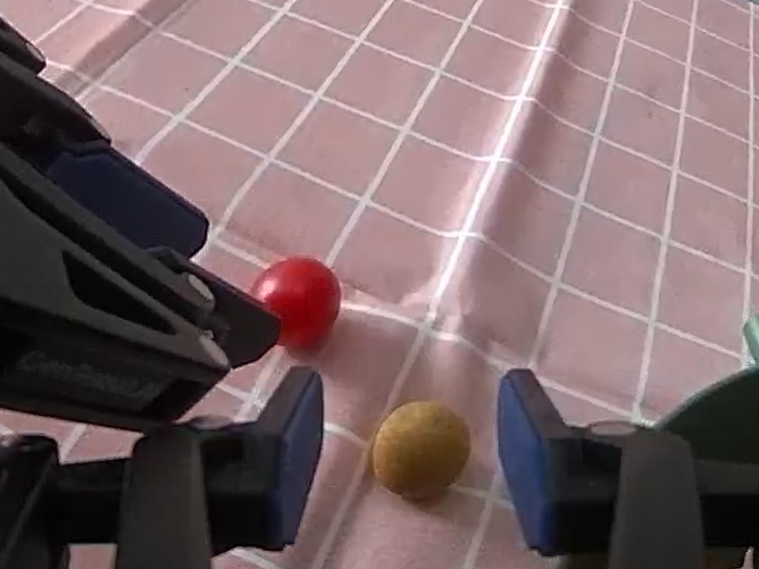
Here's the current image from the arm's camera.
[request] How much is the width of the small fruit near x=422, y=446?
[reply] 2.7 centimeters or so.
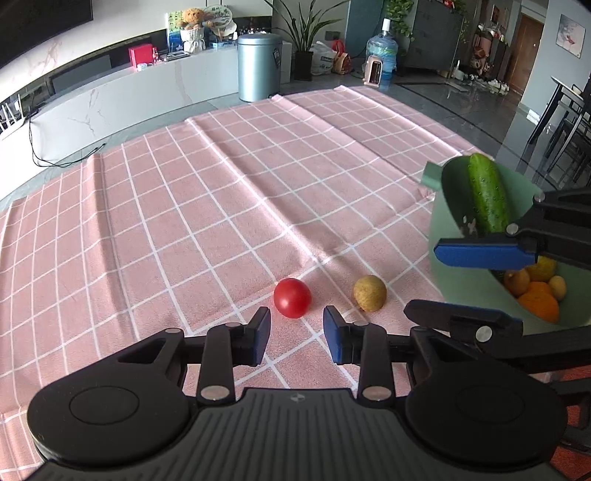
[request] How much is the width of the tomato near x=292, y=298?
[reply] 2.8 centimeters or so.
